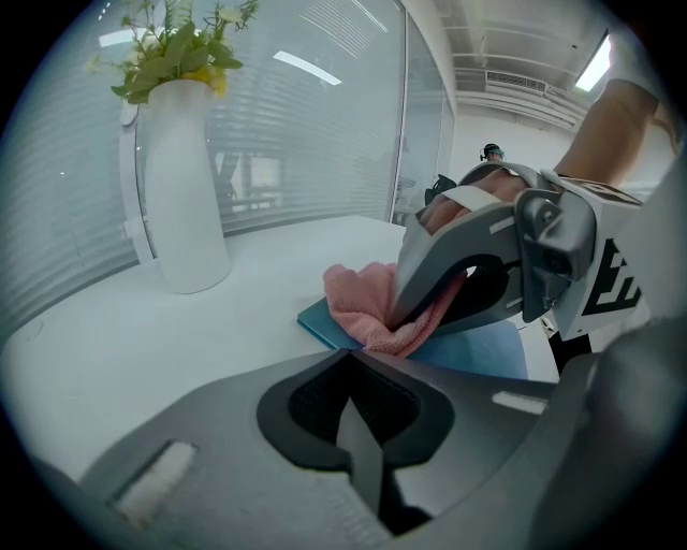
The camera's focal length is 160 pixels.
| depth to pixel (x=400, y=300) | 11.2 cm. |
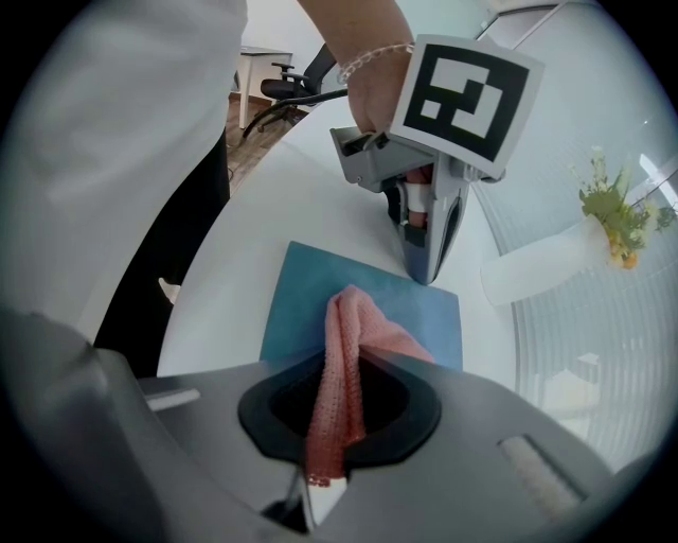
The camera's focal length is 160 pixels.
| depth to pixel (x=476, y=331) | 19.9 cm. |
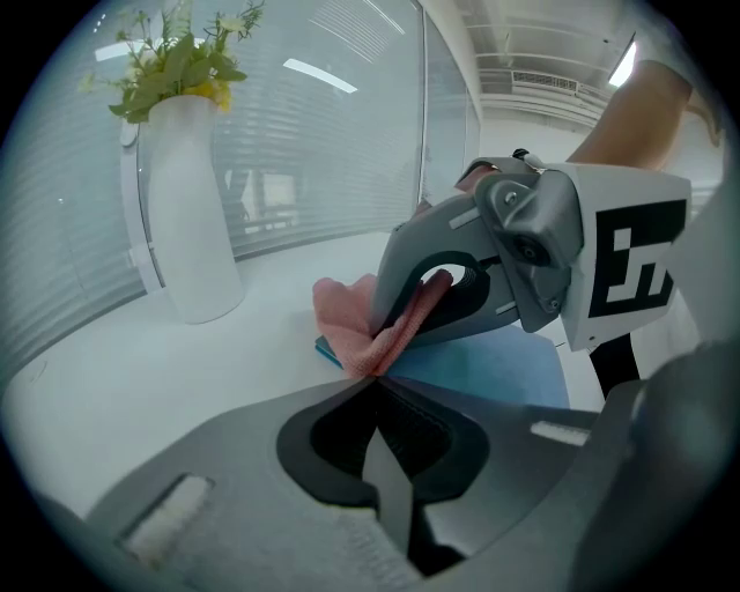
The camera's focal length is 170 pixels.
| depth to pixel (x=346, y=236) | 59.4 cm. |
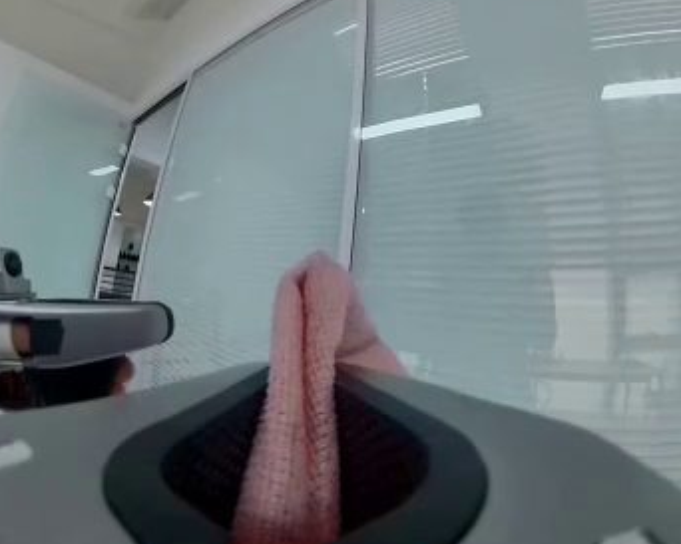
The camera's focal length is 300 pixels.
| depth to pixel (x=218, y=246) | 99.0 cm. |
